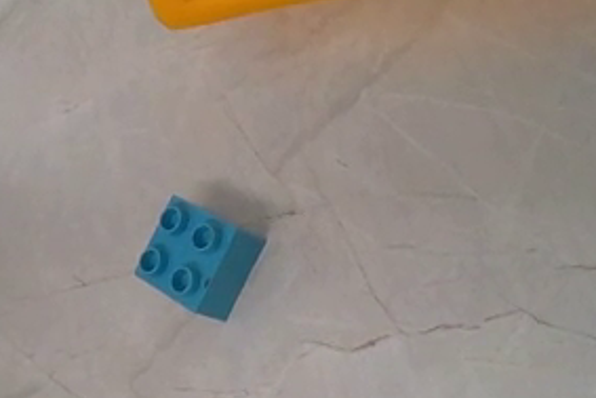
Input: Is the pixel column number of the light blue lego @ [196, 262] lower than that of the image's centre column?
A: yes B: no
Output: A: yes
Input: Which way should the light blue lego @ [196, 262] slide to reach the farther side edge of the photo, right or left?
A: right B: left
Output: A: right
